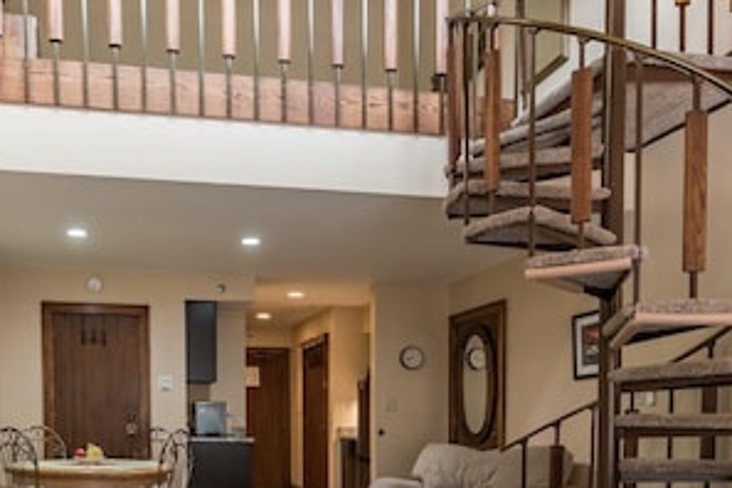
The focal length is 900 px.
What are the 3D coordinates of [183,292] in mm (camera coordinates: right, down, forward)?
(-1629, 435, 8247)

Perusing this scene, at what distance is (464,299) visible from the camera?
802 cm

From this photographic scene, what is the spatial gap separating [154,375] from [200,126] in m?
3.96

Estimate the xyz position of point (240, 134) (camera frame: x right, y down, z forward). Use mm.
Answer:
(-650, -575, 4772)

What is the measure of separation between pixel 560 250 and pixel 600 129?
0.60 meters

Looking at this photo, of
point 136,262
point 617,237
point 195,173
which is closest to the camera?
point 617,237

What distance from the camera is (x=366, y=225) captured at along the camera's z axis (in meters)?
5.81

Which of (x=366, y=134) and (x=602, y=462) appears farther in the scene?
(x=366, y=134)

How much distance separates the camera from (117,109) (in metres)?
4.65

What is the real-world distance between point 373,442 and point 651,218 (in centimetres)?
407

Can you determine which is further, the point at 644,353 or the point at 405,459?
the point at 405,459

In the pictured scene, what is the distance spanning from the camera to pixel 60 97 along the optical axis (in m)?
4.60

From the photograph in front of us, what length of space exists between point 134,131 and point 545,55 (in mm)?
3357

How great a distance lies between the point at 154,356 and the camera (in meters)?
8.14

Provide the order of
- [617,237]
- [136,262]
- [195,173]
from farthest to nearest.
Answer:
1. [136,262]
2. [195,173]
3. [617,237]

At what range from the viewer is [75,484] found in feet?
18.2

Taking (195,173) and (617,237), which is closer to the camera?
(617,237)

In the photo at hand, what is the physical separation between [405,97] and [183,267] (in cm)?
368

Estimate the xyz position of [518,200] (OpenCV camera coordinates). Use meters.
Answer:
(0.73, -0.20, 4.19)

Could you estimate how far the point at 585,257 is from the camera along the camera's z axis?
3.40 m

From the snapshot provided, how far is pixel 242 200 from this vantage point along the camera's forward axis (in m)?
5.16

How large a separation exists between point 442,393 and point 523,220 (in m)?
5.02

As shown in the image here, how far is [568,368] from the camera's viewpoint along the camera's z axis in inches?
232
